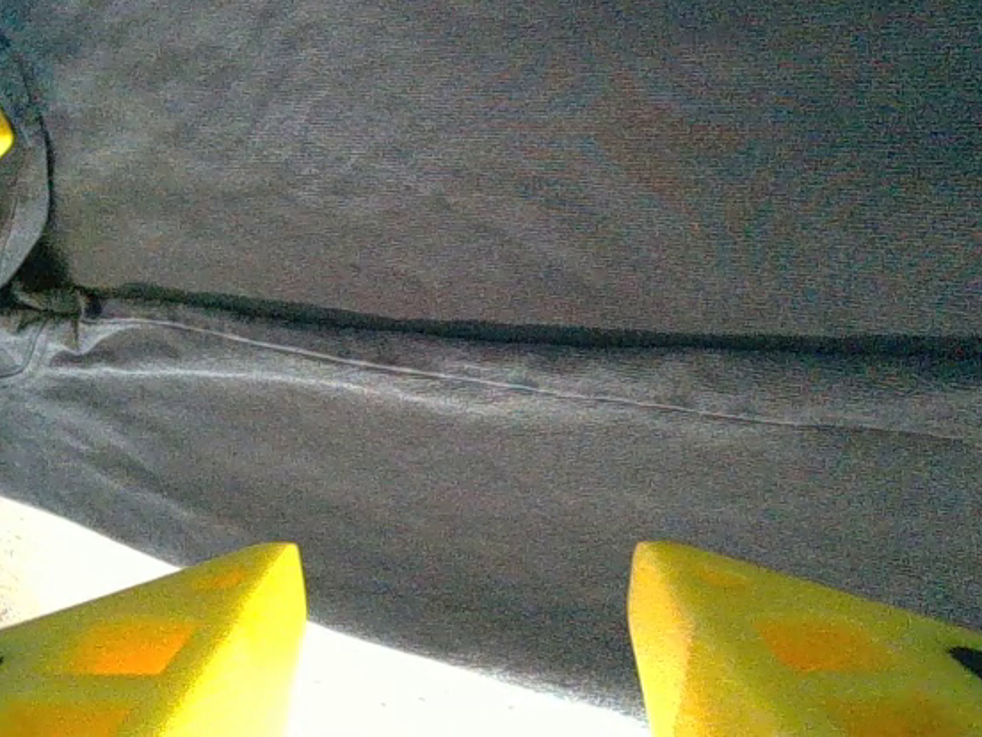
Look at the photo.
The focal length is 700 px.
The remaining forward travel before the fingers are even with the hem located at [470, 364] is 99 millimetres.
